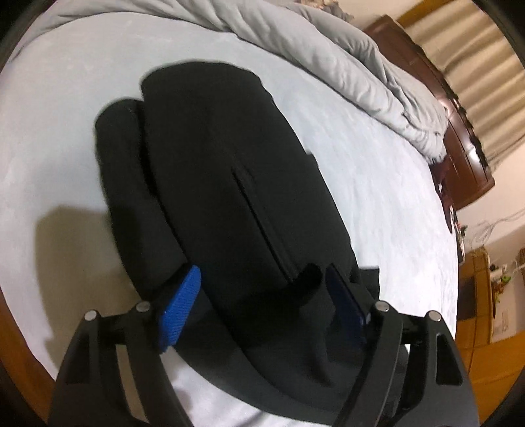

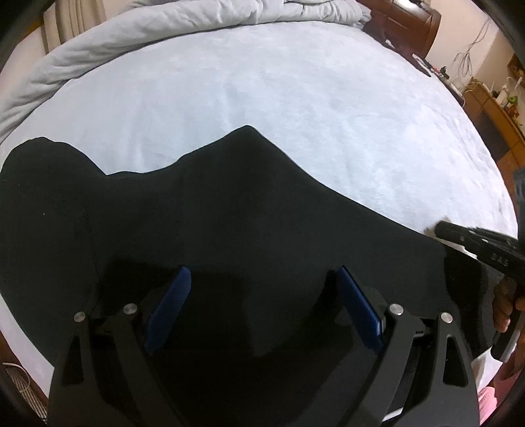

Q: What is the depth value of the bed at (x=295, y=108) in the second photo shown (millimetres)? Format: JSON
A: {"value_mm": 235}
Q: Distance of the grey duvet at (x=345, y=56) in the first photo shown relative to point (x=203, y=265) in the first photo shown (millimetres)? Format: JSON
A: {"value_mm": 680}
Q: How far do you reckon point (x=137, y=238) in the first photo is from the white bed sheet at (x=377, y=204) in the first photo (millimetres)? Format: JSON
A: {"value_mm": 408}
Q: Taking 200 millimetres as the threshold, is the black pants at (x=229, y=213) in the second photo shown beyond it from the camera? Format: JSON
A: {"value": false}
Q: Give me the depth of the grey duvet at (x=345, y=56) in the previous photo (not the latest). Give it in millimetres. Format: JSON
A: {"value_mm": 441}
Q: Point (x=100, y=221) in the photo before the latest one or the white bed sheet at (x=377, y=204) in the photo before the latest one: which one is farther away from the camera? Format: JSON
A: {"value": "white bed sheet at (x=377, y=204) in the photo before the latest one"}
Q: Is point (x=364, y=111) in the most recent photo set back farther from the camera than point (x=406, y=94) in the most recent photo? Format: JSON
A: {"value": false}
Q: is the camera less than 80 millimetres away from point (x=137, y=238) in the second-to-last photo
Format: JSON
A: {"value": false}
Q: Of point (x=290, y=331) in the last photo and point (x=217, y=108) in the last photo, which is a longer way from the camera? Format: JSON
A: {"value": "point (x=217, y=108) in the last photo"}
